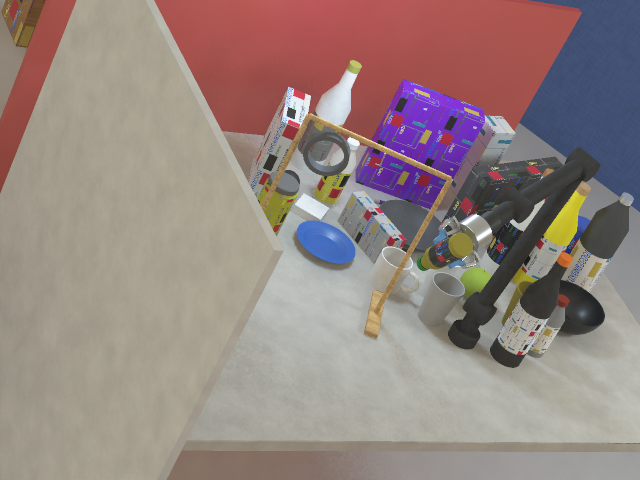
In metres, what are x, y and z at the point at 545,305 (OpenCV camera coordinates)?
(0.491, 0.143, 4.161)

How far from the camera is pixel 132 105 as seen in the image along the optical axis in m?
3.866

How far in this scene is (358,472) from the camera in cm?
502.8

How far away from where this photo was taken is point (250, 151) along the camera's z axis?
452.0cm

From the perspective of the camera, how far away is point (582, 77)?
6.705 meters

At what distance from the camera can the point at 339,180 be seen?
173.72 inches

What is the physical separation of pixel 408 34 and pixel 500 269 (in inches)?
32.35

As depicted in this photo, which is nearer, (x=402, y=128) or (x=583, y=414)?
(x=583, y=414)

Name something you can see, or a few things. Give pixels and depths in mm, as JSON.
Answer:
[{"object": "bowl", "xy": [411, 222], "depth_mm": 4549}, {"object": "bottle", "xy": [553, 239], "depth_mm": 4451}]

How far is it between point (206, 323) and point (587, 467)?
220.0 centimetres

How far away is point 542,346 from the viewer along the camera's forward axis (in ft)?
14.157

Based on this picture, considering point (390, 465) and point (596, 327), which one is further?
point (390, 465)

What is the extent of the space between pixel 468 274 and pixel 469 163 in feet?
1.381

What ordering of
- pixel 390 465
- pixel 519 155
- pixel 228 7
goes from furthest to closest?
1. pixel 519 155
2. pixel 390 465
3. pixel 228 7

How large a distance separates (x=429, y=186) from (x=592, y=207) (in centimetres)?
213.9

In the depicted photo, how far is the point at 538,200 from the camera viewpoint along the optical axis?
3.952 meters

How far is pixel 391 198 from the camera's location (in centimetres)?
461.3

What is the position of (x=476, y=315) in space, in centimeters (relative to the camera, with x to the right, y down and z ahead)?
(34.4, 16.6, 419.5)
